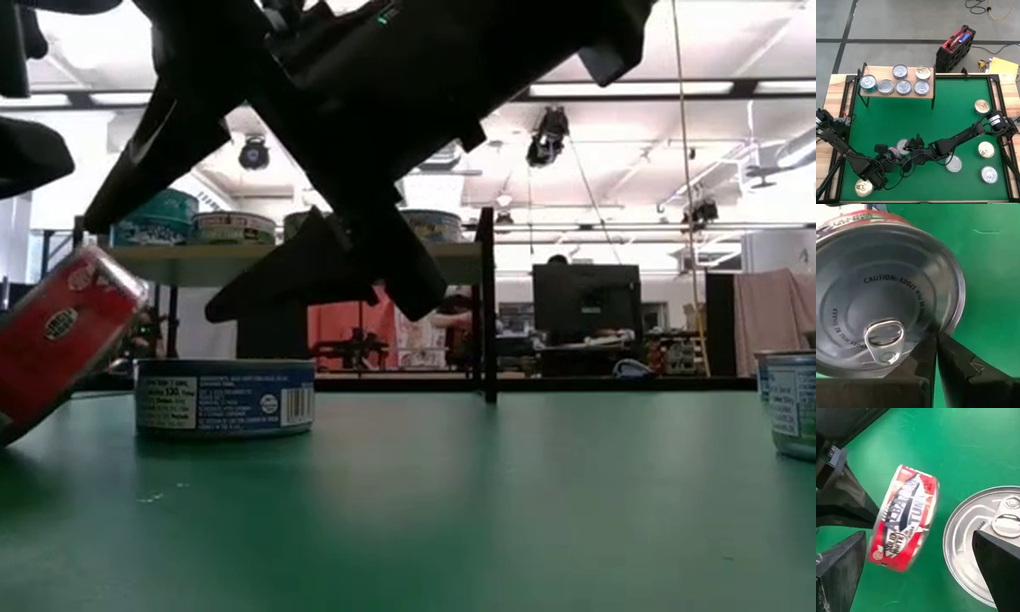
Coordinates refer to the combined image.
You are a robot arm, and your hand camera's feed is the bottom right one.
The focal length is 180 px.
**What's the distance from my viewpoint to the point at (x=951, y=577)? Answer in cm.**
16.0 cm, roughly.

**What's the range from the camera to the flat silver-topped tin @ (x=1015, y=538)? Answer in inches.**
5.1 in from the camera.

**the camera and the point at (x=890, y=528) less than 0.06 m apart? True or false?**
False.

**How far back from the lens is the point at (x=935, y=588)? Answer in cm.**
Somewhere near 16.0 cm.

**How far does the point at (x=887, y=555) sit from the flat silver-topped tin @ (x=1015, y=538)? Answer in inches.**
Around 3.4 in.

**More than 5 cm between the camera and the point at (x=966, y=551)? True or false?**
True.

